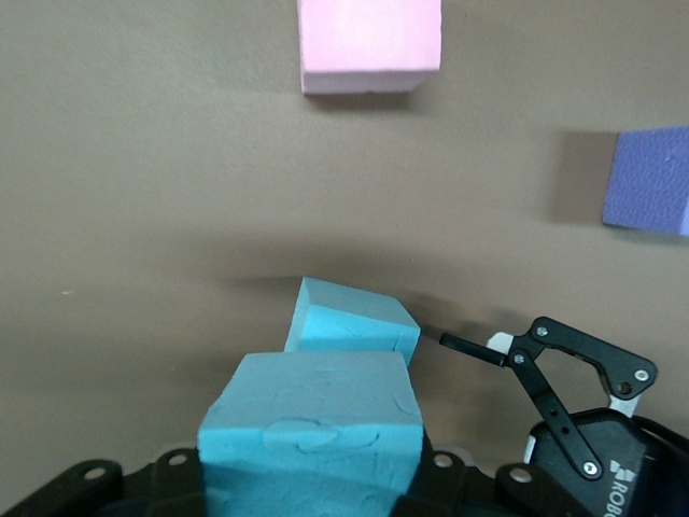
1. Tell me the distance from the viewpoint to the spot at (318,243). I need it in inches. Just the number.
10.2
2. Looking at this photo, is the spot at (237,41) or the spot at (549,452) farther from where the picture was taken?
spot at (237,41)
3. Which one's nearer, the spot at (395,250) or the spot at (317,368)?
spot at (317,368)
4. What's the depth of the spot at (412,337) in this frame? I need it in inches. Just the number.
8.5
5. how far away is the spot at (41,176) from the camera in this shot
I need it in inches. Just the number.
9.0
6. Distance, the spot at (318,243) to the spot at (412,337)? I need it in inches. Just the number.
3.3
